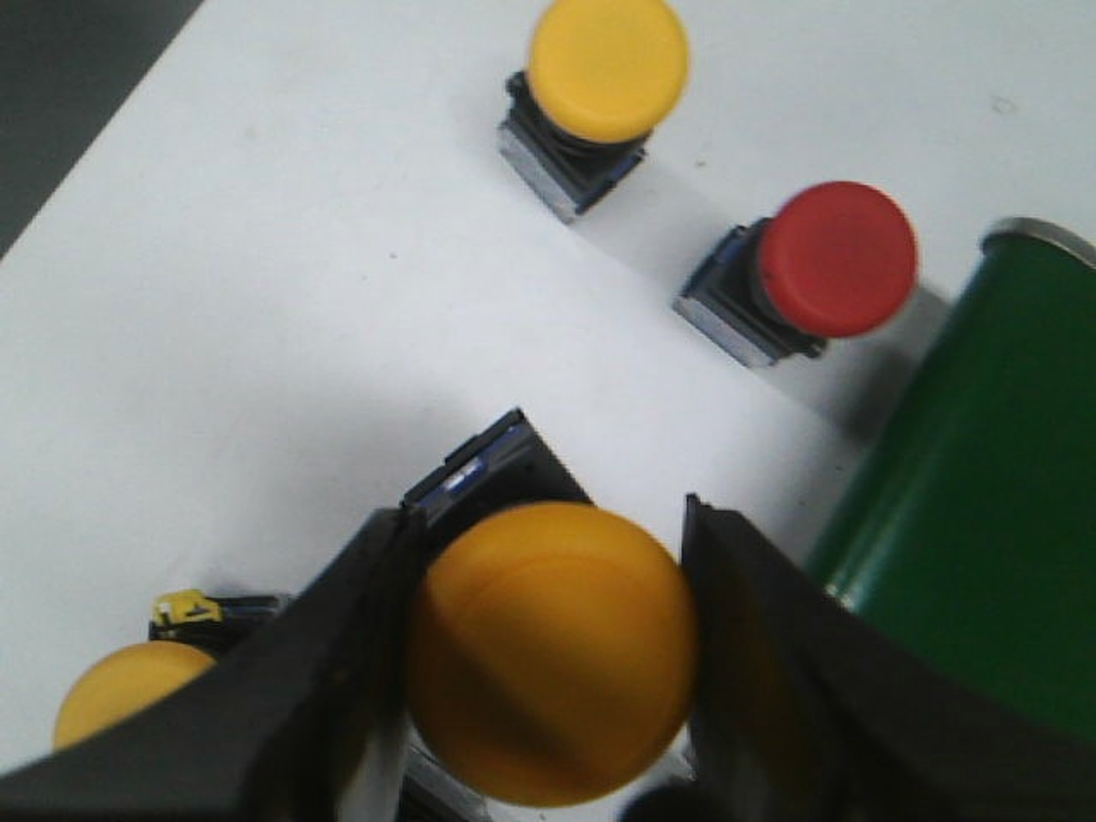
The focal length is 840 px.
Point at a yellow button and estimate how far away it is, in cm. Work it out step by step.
Pixel: (607, 59)
Edge pixels: (528, 71), (685, 71)
Size in pixels = 685 - 528 = 157 px
Real size ≈ 3.7 cm
Distance = focal length * real size / size in pixels = 840 * 3.7 / 157 = 19.8 cm
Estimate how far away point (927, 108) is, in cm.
28.9
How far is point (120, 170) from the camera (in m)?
0.256
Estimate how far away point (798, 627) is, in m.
0.081
